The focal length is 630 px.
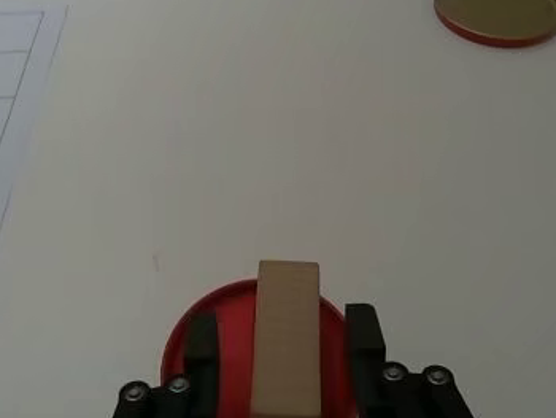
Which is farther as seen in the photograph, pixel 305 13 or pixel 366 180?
pixel 305 13

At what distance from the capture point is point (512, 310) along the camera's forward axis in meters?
0.229

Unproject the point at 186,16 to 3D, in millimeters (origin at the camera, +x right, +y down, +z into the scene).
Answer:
(-49, -103, 328)

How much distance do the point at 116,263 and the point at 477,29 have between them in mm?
212

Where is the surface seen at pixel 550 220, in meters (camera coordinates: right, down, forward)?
(0.108, 0.004, 0.252)

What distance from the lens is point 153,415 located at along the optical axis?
14.4cm

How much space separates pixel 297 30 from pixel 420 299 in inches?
6.26

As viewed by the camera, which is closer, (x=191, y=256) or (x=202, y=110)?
(x=191, y=256)

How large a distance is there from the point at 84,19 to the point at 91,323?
0.583 ft

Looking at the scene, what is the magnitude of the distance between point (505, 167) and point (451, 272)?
0.196 feet

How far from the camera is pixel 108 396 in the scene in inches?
8.30

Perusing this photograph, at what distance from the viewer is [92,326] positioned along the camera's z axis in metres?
0.225

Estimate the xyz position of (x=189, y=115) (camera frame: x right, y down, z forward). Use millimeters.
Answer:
(-41, -43, 286)

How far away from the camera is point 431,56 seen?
0.308 meters

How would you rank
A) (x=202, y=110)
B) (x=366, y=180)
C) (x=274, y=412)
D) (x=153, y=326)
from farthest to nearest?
(x=202, y=110), (x=366, y=180), (x=153, y=326), (x=274, y=412)

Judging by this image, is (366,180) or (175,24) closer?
(366,180)

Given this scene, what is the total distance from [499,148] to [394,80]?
59 millimetres

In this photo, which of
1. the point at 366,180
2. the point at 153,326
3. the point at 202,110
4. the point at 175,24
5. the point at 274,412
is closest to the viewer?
the point at 274,412

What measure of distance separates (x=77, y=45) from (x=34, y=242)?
119 mm

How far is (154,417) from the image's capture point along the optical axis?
0.143 m

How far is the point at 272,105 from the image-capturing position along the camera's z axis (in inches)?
11.38

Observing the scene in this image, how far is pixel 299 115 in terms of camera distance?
0.286 meters

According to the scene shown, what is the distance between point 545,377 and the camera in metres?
0.215
